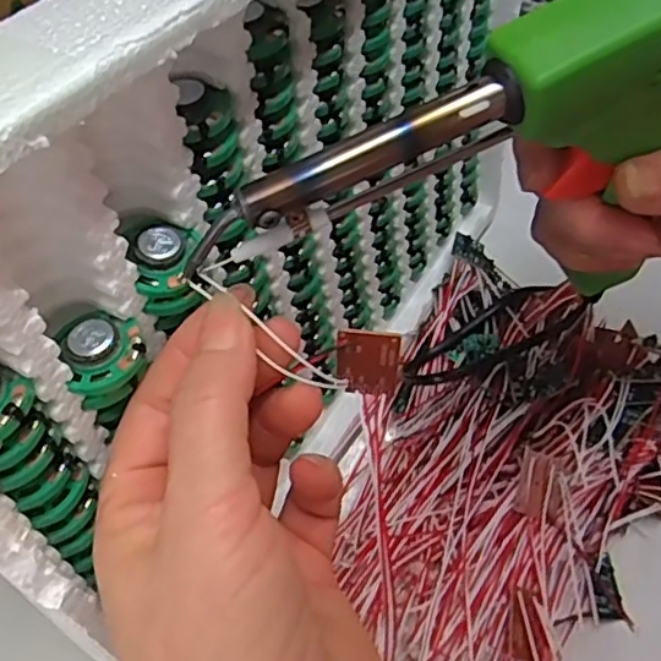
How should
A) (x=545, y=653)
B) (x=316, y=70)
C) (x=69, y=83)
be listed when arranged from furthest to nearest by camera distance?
(x=545, y=653) > (x=316, y=70) > (x=69, y=83)

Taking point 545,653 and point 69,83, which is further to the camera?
point 545,653

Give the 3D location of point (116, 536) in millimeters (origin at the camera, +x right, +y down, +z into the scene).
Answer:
(-58, 54, 184)

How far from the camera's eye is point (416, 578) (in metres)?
0.33

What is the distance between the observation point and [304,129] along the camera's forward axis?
0.25 meters

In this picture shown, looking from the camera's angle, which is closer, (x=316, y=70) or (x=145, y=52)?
(x=145, y=52)

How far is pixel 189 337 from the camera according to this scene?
0.662 ft

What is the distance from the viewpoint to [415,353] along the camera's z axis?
0.39 meters

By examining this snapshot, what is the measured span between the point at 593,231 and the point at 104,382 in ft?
0.58

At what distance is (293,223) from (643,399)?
0.764 ft

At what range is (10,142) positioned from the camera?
0.13 m

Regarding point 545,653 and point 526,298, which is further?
point 526,298

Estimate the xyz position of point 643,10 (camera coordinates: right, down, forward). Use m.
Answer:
(0.081, -0.085, 0.182)

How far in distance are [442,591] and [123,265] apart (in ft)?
0.71

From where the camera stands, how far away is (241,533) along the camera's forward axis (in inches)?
6.39

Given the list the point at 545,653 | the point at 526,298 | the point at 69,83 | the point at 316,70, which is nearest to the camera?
the point at 69,83

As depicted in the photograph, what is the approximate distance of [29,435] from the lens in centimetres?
18.2

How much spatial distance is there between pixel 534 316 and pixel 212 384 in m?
0.27

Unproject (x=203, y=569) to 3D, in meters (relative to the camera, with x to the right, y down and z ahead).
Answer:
(-0.029, 0.053, 0.158)

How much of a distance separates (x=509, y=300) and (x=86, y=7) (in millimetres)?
295

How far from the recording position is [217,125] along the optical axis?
0.20m

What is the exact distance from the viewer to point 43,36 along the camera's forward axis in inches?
5.82

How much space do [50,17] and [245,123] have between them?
0.07m
